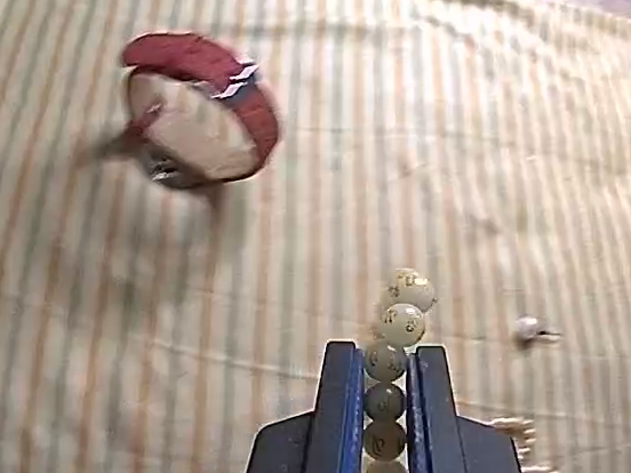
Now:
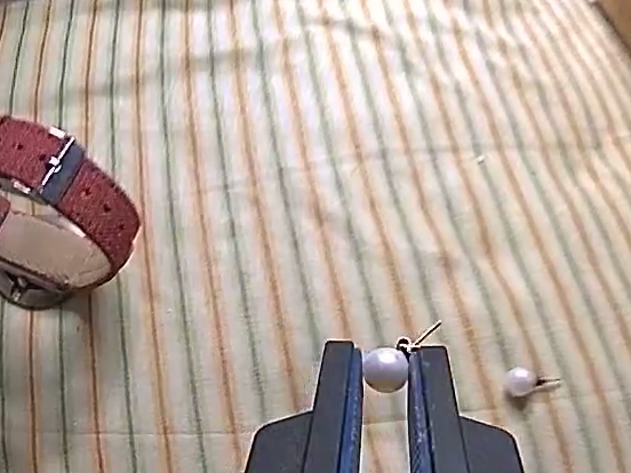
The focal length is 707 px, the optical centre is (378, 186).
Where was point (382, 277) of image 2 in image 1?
[442, 227]
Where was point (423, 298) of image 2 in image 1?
[469, 251]
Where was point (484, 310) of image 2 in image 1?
[511, 270]
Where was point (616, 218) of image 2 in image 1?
[624, 229]
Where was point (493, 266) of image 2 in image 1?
[523, 241]
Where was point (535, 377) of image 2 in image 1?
[539, 328]
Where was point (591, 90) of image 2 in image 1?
[626, 127]
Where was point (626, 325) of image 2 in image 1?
[614, 311]
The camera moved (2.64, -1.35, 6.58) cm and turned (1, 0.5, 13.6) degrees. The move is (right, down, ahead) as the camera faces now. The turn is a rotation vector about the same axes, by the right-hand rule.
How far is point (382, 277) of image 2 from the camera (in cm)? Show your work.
Match in image 1: (442, 227)
Lens distortion: small
With the camera's turn undone = (442, 227) rotated by (-1, -0.5, -13.6) degrees = (445, 224)
Parallax in x = 445 - 382 = 63 px
Pixels from centre = 445 - 378 = 67 px
Depth = (focal length · move right - pixels from centre · move ahead) / parallax = (707 · 2.64 - 67 · 6.58) / 63 = (1866.48 - 440.86) / 63 = 1425.62 / 63 = 22.6 cm
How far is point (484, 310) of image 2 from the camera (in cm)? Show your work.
Match in image 1: (511, 270)
Lens distortion: small
With the camera's turn undone = (511, 270) rotated by (-1, -0.5, -13.6) degrees = (522, 249)
Parallax in y = 249 - 310 = -61 px
Pixels from centre = 249 - 186 = 63 px
Depth = (focal length · move down - pixels from centre · move ahead) / parallax = (707 · (-1.35) - 63 · 6.58) / (-61) = (-954.45 - 414.54) / (-61) = -1368.99 / (-61) = 22.4 cm
